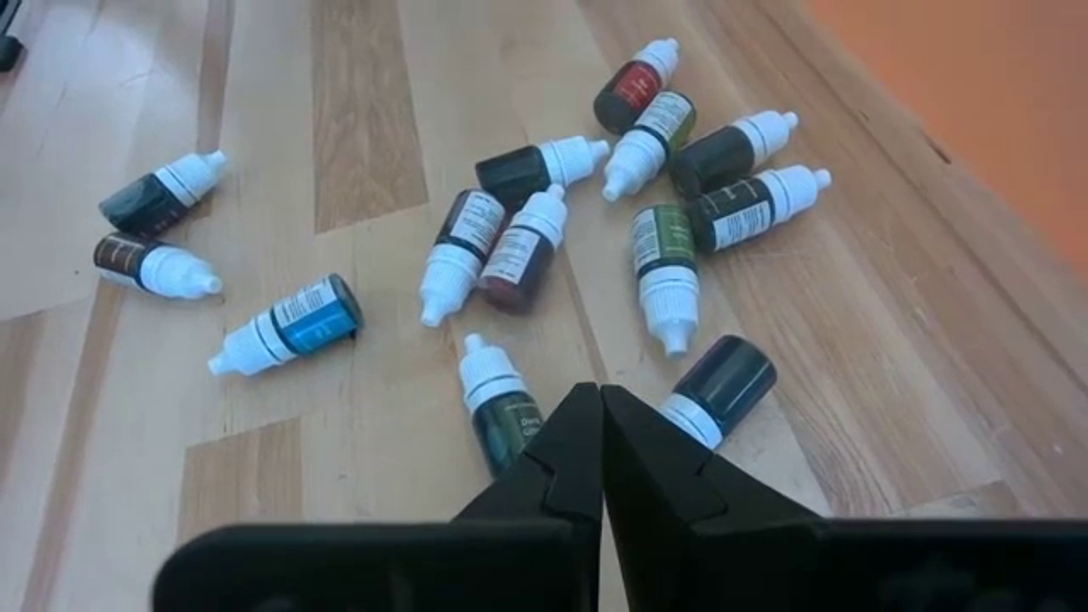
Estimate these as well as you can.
What is the longest measurement of the dark vial at pixel [145, 209], in centimeters?
4.8 cm
